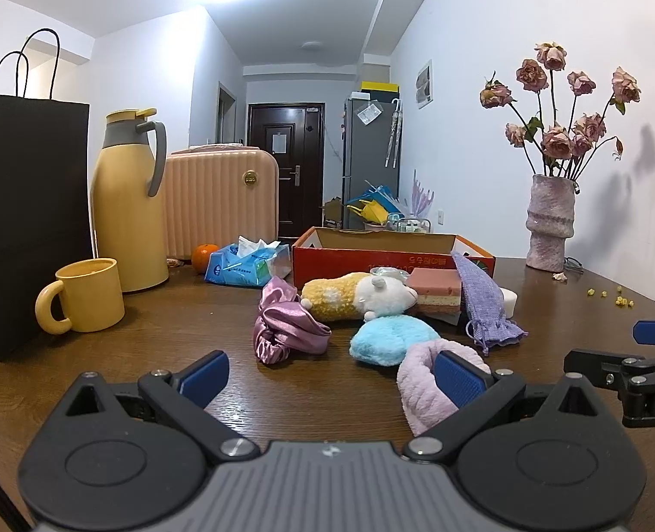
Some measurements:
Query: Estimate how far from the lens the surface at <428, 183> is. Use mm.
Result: 2246 mm from the camera.
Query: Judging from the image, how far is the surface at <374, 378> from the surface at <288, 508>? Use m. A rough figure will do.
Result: I'd say 0.25 m.
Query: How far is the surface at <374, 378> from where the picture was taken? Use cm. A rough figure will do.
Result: It's 28 cm away.
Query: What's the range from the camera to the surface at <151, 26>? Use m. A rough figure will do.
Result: About 2.18 m.
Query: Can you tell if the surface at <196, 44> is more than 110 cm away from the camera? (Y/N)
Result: Y
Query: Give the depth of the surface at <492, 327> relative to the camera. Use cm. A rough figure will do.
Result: That's 33 cm.
